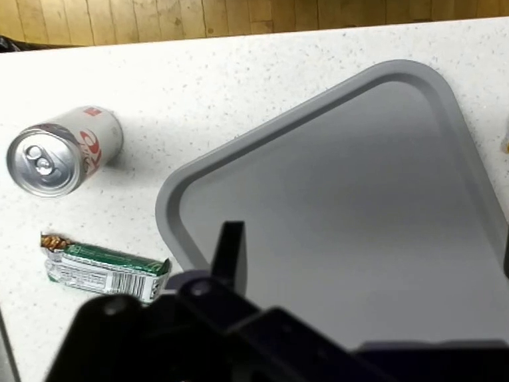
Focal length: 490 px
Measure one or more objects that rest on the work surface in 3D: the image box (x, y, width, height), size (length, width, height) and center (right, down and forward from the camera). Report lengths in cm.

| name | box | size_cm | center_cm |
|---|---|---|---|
| silver soda can | [7, 106, 116, 91] | [6.2, 5.3, 10.6] | [-15.0, -3.9, 42.1] |

